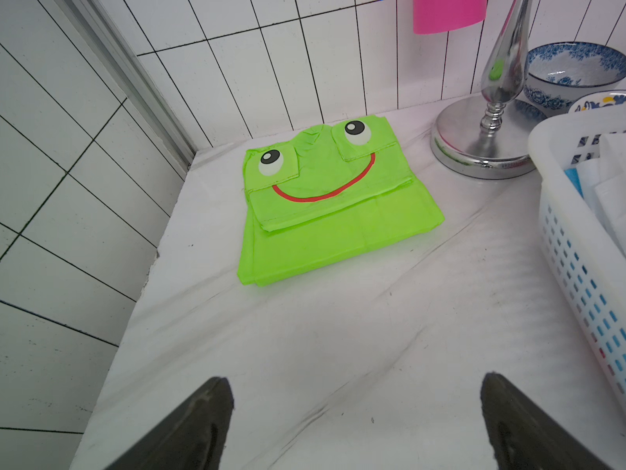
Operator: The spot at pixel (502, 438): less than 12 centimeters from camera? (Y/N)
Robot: Y
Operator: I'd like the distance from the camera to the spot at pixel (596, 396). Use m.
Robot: ~0.162 meters
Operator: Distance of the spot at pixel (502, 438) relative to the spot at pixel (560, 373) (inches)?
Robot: ~6.6 inches
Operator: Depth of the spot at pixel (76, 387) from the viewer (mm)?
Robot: ~293 millimeters
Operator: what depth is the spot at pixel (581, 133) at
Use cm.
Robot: ~18.3 centimeters
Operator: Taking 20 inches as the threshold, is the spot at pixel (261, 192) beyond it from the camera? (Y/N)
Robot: N
